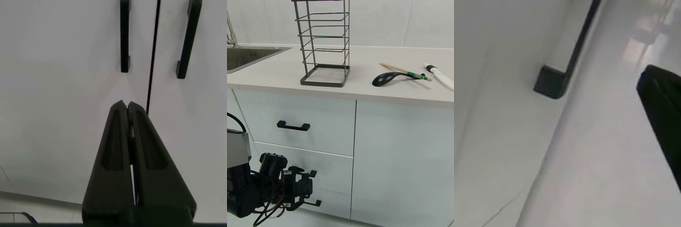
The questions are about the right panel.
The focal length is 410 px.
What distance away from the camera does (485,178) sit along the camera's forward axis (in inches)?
12.90

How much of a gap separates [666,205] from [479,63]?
12.79 inches

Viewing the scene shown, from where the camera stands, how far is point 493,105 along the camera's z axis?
28.3 centimetres

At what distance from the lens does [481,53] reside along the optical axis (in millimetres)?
232

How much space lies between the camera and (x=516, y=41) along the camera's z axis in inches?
10.69

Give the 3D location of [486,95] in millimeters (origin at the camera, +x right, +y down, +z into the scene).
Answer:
(-51, -12, 262)

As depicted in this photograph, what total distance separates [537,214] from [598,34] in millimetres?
236

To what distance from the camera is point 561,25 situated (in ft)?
1.122

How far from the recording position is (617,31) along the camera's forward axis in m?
0.465

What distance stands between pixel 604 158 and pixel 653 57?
0.407ft

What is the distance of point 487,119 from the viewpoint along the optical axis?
281 millimetres

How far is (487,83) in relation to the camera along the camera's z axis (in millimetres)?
257

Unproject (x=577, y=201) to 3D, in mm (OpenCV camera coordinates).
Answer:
(9, 106, 522)

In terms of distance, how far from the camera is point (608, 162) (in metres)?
0.501

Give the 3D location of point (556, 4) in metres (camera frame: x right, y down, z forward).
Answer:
(-0.009, -0.080, 0.312)

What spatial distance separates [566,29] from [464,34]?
15.9 cm
